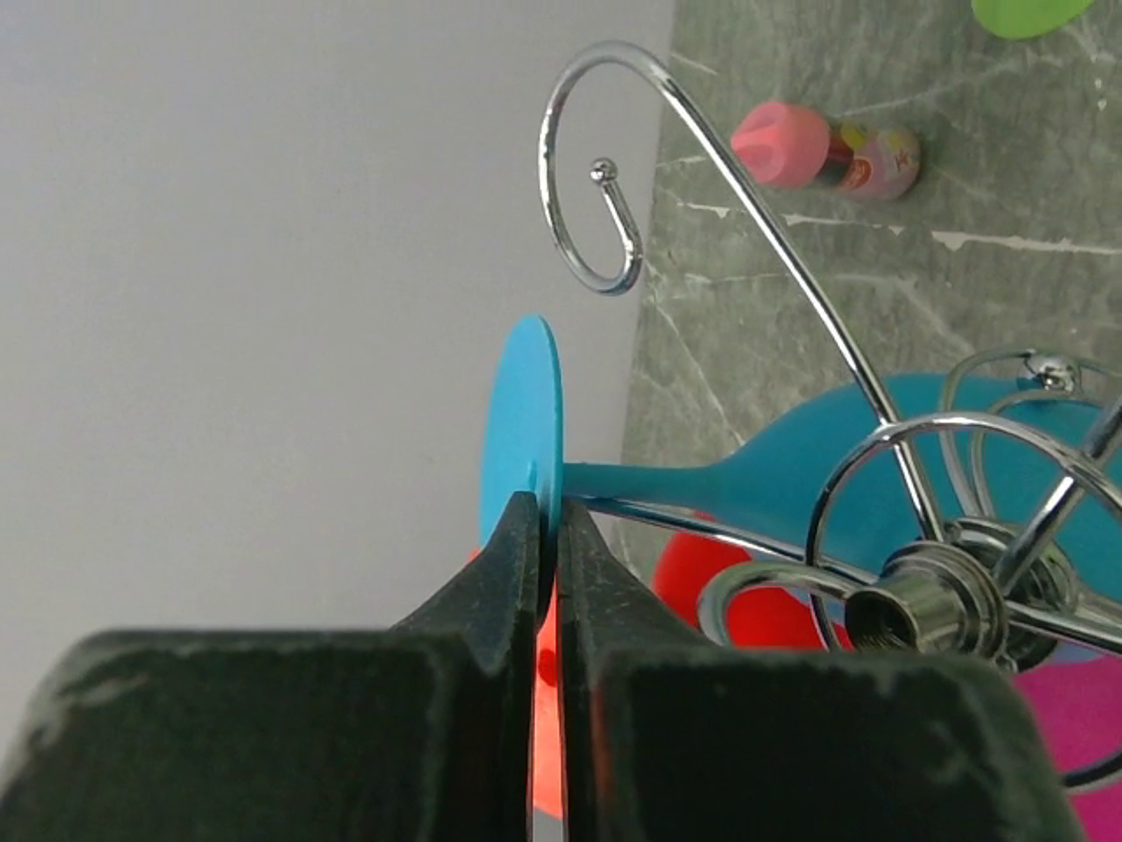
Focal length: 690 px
Wider than 7 cm? I mean the small pink-capped bottle. No.
How far back from the lens is the small pink-capped bottle? Round it. Around 36 cm.
